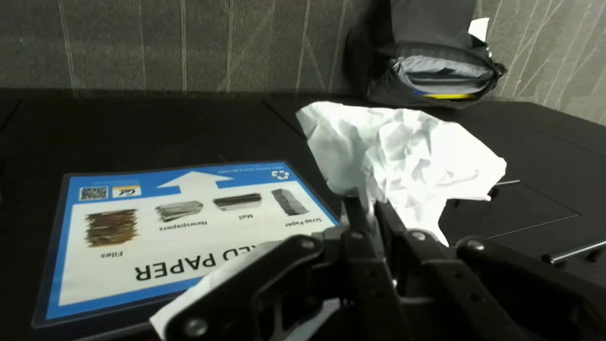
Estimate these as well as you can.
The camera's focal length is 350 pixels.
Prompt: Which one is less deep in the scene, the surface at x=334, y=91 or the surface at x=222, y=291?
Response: the surface at x=222, y=291

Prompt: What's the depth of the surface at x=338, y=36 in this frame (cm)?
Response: 95.6 cm

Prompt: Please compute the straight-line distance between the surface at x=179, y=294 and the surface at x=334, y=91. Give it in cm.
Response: 84.3 cm

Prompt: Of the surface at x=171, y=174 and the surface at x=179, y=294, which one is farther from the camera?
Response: the surface at x=171, y=174

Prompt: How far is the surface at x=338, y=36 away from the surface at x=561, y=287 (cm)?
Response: 95.1 cm

